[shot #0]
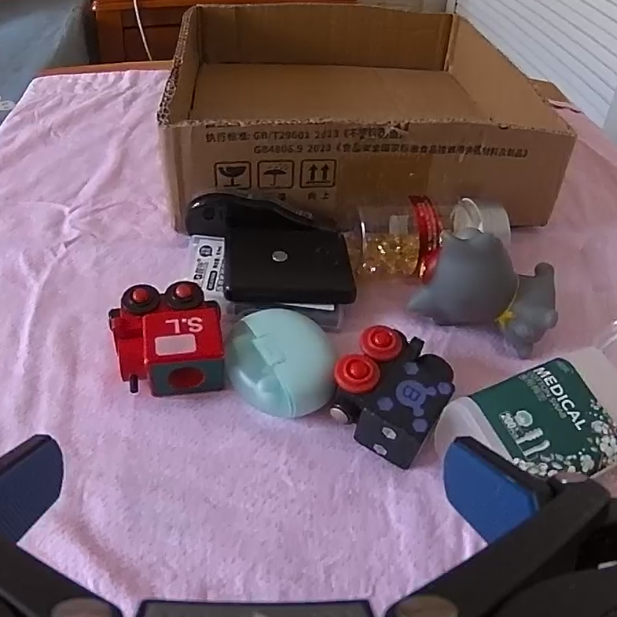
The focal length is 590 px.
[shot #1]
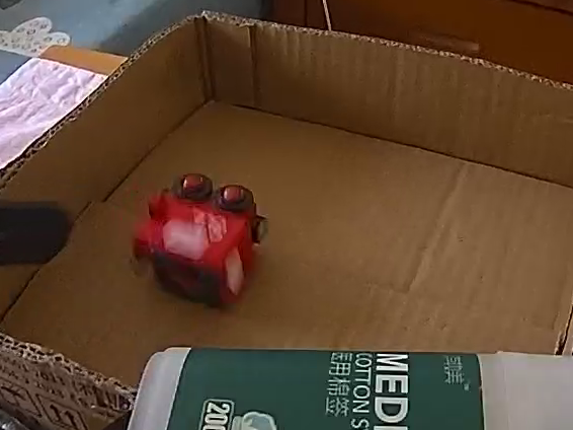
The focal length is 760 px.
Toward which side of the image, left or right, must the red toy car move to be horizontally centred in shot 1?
right
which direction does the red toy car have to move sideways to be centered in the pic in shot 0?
right
